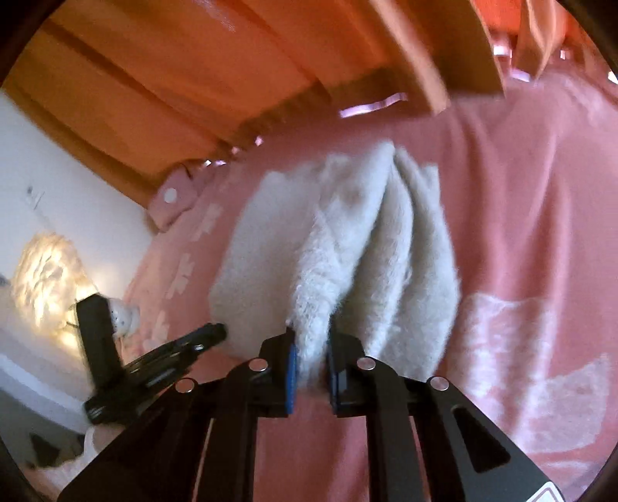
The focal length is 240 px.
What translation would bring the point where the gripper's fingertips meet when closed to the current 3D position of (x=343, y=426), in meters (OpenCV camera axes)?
(0.031, 0.122, 0.052)

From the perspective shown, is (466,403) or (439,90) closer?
(466,403)

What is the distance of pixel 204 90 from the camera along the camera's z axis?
39.2cm

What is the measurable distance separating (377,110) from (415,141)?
141 millimetres

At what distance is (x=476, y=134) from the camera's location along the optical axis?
0.719 ft

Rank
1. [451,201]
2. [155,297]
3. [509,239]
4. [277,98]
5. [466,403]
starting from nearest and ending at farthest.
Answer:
[466,403] → [509,239] → [451,201] → [277,98] → [155,297]

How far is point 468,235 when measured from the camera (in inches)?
7.33

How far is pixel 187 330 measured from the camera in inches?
15.68

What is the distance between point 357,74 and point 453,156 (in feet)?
0.754

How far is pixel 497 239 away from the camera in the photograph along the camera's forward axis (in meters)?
0.166

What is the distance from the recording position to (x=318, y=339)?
10.2 centimetres

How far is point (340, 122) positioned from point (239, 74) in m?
0.237

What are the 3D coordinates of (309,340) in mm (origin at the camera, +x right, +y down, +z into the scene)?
(0, 37, 101)

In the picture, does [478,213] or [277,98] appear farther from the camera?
[277,98]

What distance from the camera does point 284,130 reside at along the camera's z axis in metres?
0.531

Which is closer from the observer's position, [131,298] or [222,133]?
[222,133]

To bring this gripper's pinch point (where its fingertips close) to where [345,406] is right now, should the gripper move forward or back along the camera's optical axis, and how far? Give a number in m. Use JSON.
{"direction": "back", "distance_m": 0.064}

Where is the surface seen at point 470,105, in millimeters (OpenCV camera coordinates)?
(245, -231, 241)

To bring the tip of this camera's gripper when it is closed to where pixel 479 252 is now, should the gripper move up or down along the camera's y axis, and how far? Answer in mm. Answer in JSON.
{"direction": "up", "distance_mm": 41}

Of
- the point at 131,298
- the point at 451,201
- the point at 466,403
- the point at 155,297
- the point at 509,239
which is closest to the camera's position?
the point at 466,403

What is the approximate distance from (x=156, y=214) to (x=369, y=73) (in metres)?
0.754

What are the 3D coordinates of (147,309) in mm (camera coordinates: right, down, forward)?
(-468, 151, 567)

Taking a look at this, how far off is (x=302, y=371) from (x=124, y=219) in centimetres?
104.5

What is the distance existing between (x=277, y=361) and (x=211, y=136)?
0.628 meters

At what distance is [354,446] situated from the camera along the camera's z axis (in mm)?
165

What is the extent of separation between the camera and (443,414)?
52 millimetres

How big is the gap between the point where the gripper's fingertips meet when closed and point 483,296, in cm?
14.4
